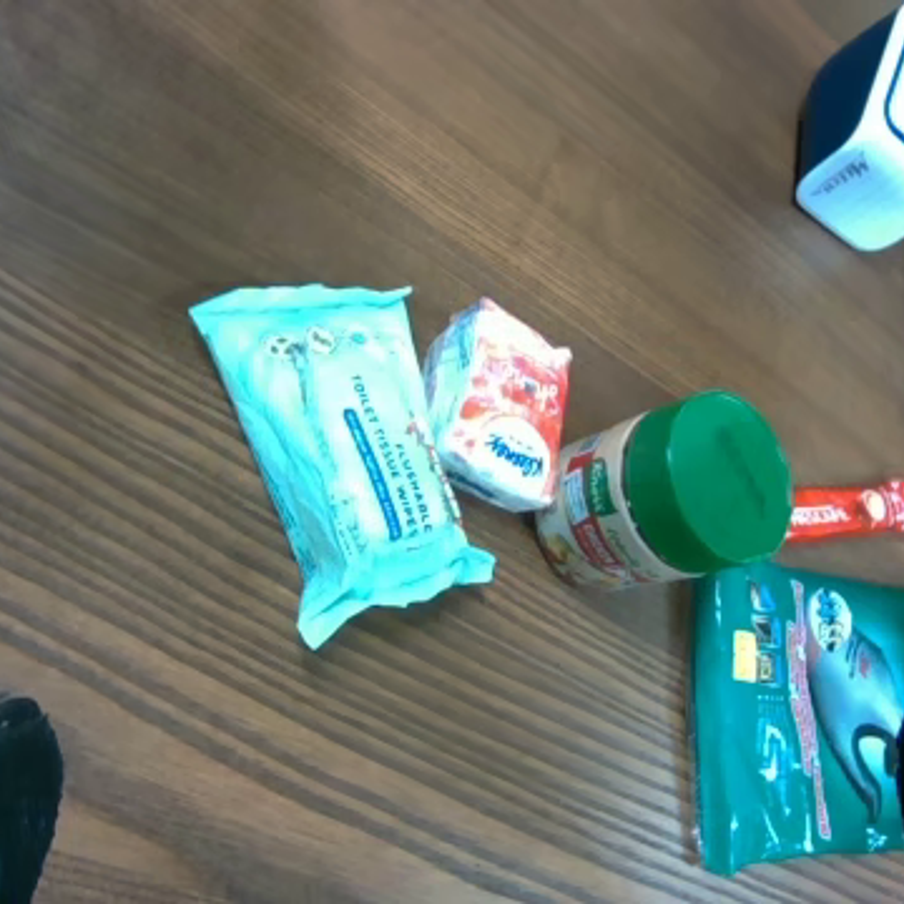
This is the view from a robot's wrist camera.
Input: Left/right offset of the green-lidded jar with respect to the end effector? Answer in a sentence.
Output: It's 66 millimeters right.
Input: how far ahead along the gripper direction is the small red-and-white packet @ <834, 511>
Tell me briefly.
Output: 316 millimeters from the fingertips.
Input: Approach-axis distance from fingertips to the teal wipes pack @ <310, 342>, please. Tell me briefly.
Output: Around 202 millimeters to go.
